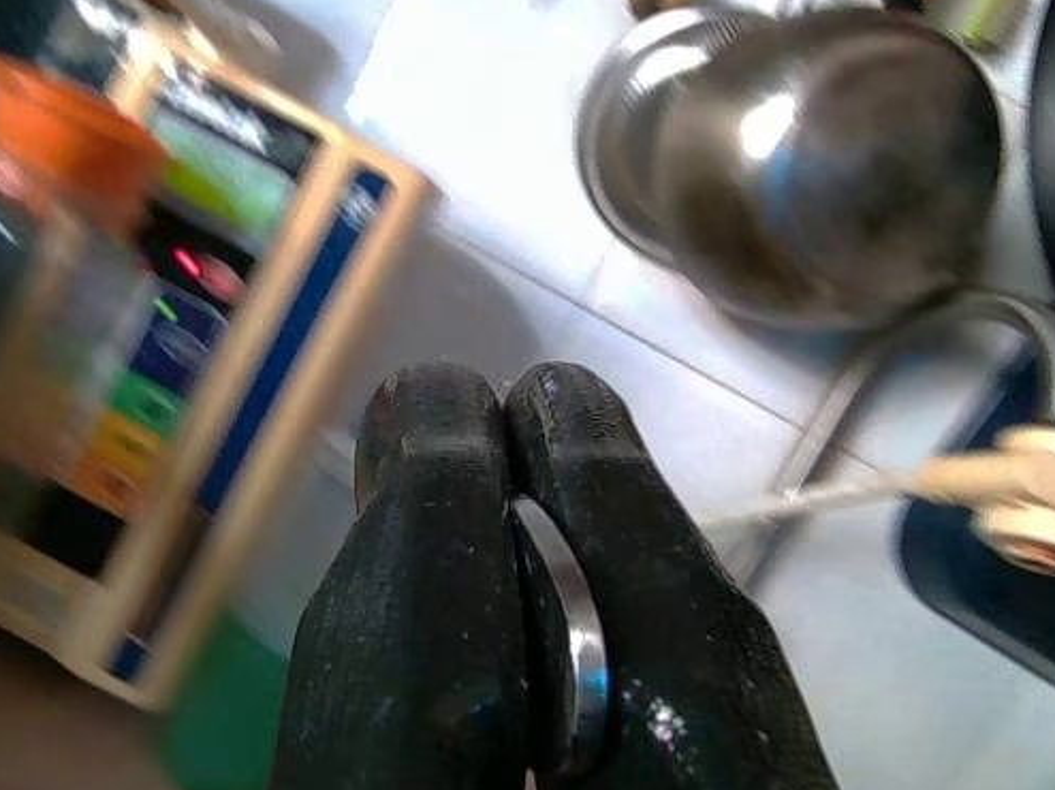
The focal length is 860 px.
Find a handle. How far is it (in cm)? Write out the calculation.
Pixel: (573, 641)
Opposite edges: (554, 520), (578, 773)
Size in pixels = sqrt((578 - 554)^2 + (773 - 520)^2) = 254 px
True size: about 1.9 cm
Distance from the camera = focal length * true size / size in pixels = 860 * 1.9 / 254 = 6.4 cm
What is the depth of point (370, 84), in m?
0.53
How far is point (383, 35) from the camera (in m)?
0.53
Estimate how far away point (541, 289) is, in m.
0.54
